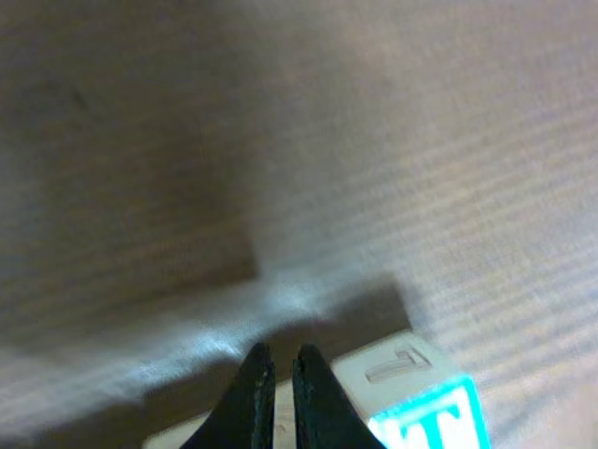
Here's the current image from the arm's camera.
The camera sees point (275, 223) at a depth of twelve centimetres.
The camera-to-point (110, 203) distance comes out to eleven centimetres.
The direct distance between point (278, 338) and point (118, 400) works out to five centimetres.
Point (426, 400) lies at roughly ten centimetres from the camera.
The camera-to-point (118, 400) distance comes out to eleven centimetres.
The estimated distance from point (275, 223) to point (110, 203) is five centimetres.
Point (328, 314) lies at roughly thirteen centimetres from the camera.
